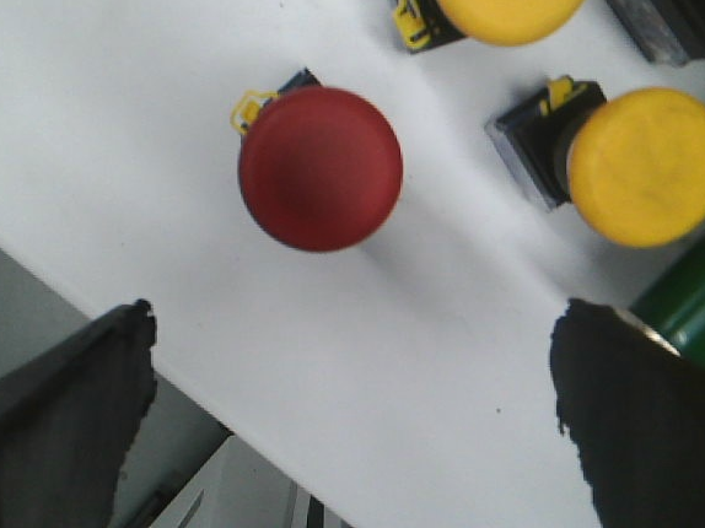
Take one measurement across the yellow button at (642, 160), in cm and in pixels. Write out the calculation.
True size ≈ 3.8 cm
Opposite edges: (595, 113), (702, 220)
Apparent size = √((702 − 595)² + (220 − 113)²) = 151 px
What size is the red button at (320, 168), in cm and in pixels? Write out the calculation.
True size ≈ 3.7 cm
Opposite edges: (262, 227), (377, 112)
Apparent size = √((377 − 262)² + (227 − 112)²) = 163 px
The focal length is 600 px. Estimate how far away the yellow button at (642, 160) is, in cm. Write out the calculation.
Depth = focal length × true size ÷ apparent size = 600 × 3.8 ÷ 151 = 15.1 cm
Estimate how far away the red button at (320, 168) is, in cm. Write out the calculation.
Depth = focal length × true size ÷ apparent size = 600 × 3.7 ÷ 163 = 13.6 cm
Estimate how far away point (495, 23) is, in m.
0.14
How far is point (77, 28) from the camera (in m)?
0.20
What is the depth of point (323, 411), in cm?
23.1
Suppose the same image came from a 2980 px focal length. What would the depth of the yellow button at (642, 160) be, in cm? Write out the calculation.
Depth = focal length × true size ÷ apparent size = 2980 × 3.8 ÷ 151 = 75.0 cm
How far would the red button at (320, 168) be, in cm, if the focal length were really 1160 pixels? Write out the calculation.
Depth = focal length × true size ÷ apparent size = 1160 × 3.7 ÷ 163 = 26.3 cm
